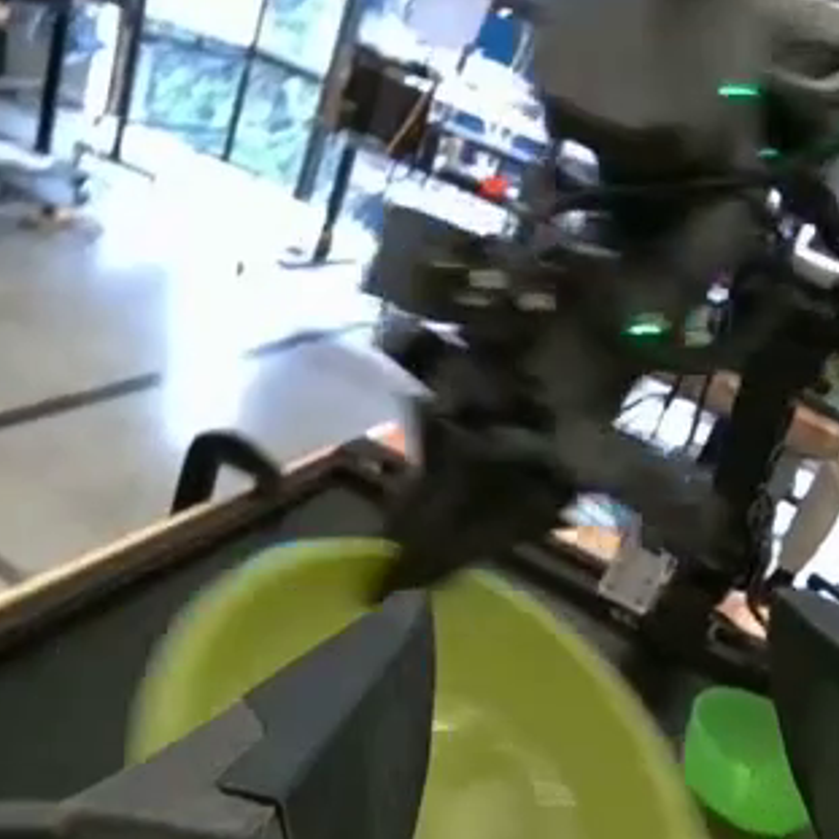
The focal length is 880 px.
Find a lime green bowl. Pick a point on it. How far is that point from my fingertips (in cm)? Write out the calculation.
Where the fingertips would meet: pixel (602, 633), depth ≈ 11.0 cm
Lime green bowl: pixel (762, 810), depth ≈ 62.7 cm
Forward = object depth - fingertip depth = 62.7 - 11.0 = 51.7 cm
Right of the fingertips ≈ 16.3 cm
Down from the fingertips ≈ 21.9 cm
Total distance = √(forward² + right² + down²) = √(51.7² + 16.3² + 21.9²) = 58.5 cm
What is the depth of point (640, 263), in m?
0.298
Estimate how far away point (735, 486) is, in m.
0.678
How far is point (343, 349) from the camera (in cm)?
442.9
